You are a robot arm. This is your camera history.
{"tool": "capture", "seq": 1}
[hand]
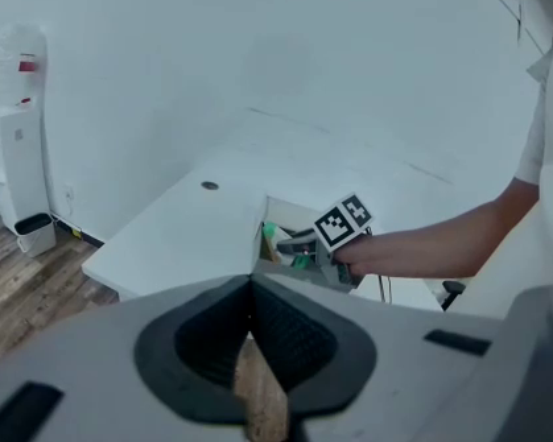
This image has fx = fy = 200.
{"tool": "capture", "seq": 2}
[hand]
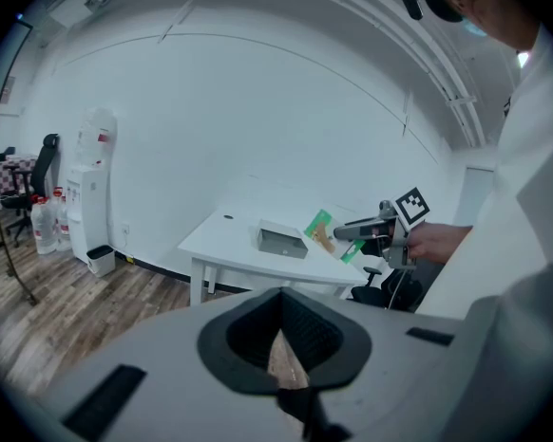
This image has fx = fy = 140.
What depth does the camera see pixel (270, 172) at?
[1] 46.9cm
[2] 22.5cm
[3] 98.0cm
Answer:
[3]
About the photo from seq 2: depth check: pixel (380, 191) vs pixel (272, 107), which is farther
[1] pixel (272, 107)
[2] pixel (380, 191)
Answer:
[2]
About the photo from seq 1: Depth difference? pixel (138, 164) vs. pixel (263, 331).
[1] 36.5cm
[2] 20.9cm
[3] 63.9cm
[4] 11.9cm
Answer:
[3]
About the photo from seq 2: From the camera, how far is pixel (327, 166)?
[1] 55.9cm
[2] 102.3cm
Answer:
[2]
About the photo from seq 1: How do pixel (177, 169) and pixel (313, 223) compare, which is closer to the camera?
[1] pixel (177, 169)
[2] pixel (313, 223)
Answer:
[2]
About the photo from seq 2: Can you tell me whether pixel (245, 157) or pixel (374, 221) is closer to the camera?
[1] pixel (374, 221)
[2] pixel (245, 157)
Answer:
[1]
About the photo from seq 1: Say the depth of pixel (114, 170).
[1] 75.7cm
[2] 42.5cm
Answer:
[1]
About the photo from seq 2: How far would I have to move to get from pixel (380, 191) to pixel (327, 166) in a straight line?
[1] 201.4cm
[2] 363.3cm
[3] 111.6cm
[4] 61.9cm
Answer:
[4]
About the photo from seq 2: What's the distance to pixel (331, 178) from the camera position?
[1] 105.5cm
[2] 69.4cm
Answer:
[1]
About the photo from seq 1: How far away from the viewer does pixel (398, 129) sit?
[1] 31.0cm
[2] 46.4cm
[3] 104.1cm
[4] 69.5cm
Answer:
[4]
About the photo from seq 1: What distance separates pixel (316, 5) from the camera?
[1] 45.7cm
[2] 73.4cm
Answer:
[1]
